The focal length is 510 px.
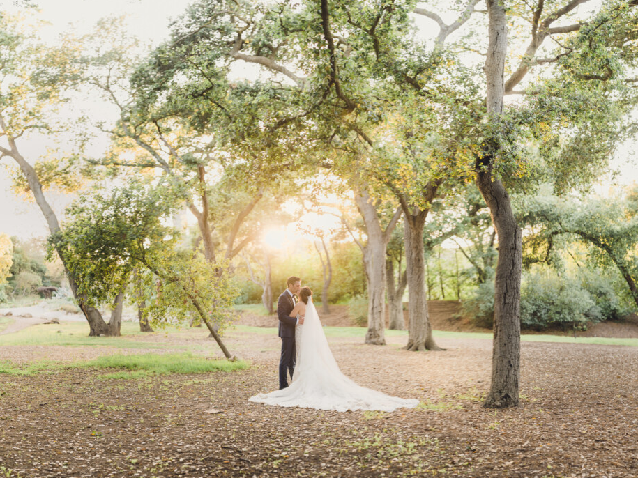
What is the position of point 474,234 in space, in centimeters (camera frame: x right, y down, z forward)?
(1139, -33, 3731)

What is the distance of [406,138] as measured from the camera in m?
11.9

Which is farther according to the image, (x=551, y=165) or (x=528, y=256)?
(x=528, y=256)

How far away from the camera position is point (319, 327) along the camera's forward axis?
33.5ft

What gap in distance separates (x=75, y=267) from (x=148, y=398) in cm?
661

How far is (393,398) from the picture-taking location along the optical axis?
9321mm

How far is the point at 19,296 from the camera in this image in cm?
5457

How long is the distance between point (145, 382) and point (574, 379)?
9935 mm

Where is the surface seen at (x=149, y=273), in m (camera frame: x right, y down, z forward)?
(-4.49, 0.91, 13.45)

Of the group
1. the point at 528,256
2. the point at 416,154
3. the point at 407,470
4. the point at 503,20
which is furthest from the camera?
the point at 528,256

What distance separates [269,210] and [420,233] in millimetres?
12781

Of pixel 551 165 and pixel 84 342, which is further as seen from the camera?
pixel 84 342

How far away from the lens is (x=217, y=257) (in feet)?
50.0

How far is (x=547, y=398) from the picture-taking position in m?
9.50

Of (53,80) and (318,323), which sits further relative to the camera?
(53,80)

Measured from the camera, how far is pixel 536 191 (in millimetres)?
19524

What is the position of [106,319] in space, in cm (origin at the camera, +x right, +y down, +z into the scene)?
(-1588, 601, 3790)

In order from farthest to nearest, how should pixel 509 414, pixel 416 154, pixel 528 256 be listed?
pixel 528 256 → pixel 416 154 → pixel 509 414

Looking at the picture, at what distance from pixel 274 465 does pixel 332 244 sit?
4218cm

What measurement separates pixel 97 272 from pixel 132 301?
2.33m

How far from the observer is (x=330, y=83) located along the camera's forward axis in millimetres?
9772

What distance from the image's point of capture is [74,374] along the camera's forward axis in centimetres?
1272

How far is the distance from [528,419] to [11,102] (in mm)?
23661
